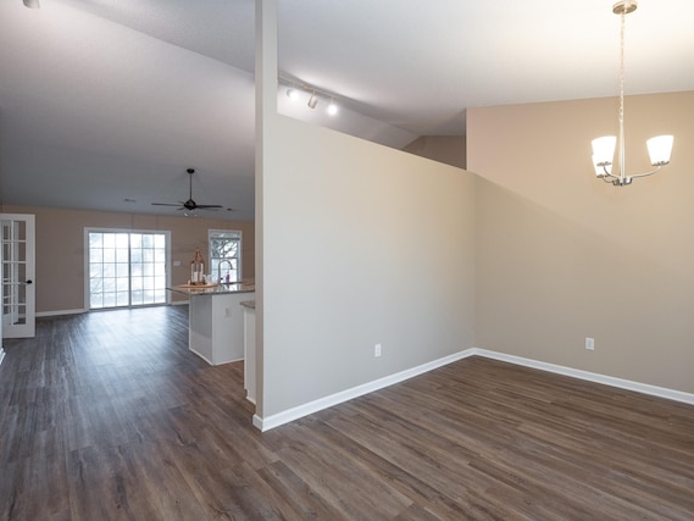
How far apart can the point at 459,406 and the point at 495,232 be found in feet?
7.50

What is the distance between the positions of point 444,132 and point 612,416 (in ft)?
14.5

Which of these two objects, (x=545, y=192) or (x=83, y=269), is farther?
(x=83, y=269)

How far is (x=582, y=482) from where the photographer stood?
202 centimetres

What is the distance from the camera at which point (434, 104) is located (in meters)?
4.37

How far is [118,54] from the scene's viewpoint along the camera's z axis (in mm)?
3713

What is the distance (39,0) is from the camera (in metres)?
2.97

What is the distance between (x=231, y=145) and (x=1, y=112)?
2763 millimetres

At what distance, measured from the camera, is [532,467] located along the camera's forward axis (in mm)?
2170

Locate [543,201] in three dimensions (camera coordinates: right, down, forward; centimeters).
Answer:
(226, -67, 397)

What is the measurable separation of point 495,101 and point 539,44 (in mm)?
1356

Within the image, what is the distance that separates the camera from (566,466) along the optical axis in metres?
2.18

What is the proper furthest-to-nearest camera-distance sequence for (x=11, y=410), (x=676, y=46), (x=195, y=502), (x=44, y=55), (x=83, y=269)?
(x=83, y=269)
(x=44, y=55)
(x=11, y=410)
(x=676, y=46)
(x=195, y=502)

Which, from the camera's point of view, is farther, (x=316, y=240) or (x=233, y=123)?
(x=233, y=123)

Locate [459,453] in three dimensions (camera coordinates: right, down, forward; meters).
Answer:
(0.76, 1.30, 2.34)

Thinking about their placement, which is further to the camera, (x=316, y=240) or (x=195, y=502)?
(x=316, y=240)

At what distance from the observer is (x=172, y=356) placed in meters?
4.62

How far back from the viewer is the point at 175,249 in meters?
9.64

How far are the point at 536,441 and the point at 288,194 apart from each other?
2577mm

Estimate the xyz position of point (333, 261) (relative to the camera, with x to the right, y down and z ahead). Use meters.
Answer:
(-0.11, 0.01, 3.09)

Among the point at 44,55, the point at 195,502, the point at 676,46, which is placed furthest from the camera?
the point at 44,55

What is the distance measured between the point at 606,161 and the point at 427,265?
194 centimetres

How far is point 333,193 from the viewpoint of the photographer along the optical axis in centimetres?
306
